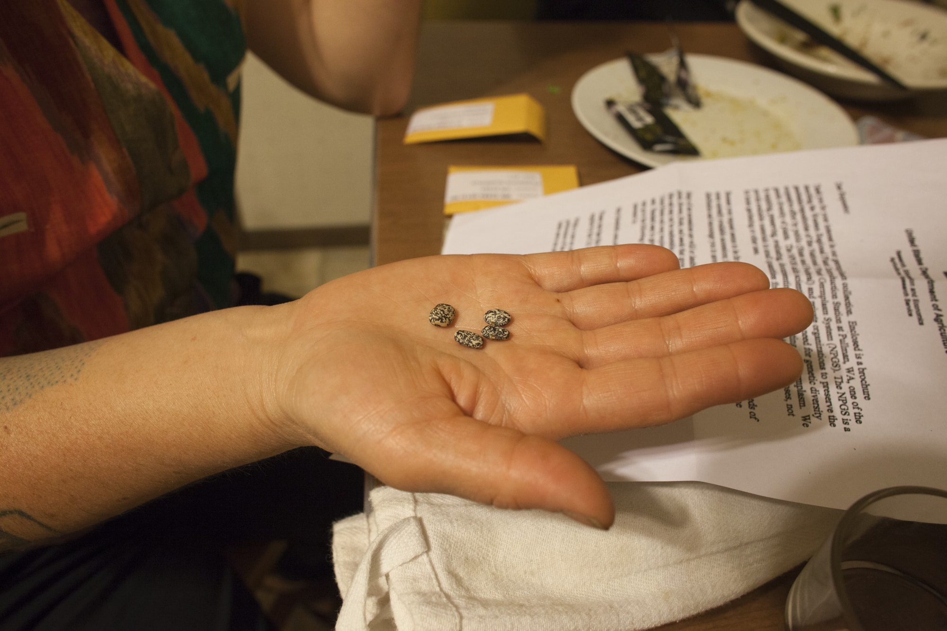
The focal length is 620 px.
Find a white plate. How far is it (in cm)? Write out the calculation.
Pixel: (722, 112)
Endpoints: (572, 103), (850, 120)
Apparent size = √((850 - 572)² + (120 - 103)²) = 279 px
Real size ≈ 18.1 cm
Depth = focal length × real size / apparent size = 620 × 18.1 / 279 = 40.2 cm
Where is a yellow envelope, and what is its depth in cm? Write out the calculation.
Pixel: (477, 119)
Endpoints: (408, 126), (544, 113)
Apparent size = √((544 - 408)² + (126 - 113)²) = 137 px
Real size ≈ 8.8 cm
Depth = focal length × real size / apparent size = 620 × 8.8 / 137 = 39.8 cm
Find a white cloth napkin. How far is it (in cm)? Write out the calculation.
Pixel: (563, 558)
Endpoints: (336, 573), (828, 531)
Apparent size = √((828 - 336)² + (573 - 531)²) = 494 px
Real size ≈ 16.2 cm
Depth = focal length × real size / apparent size = 620 × 16.2 / 494 = 20.3 cm
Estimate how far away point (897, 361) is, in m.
0.23
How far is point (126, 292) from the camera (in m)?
0.29
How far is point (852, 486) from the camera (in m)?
0.20
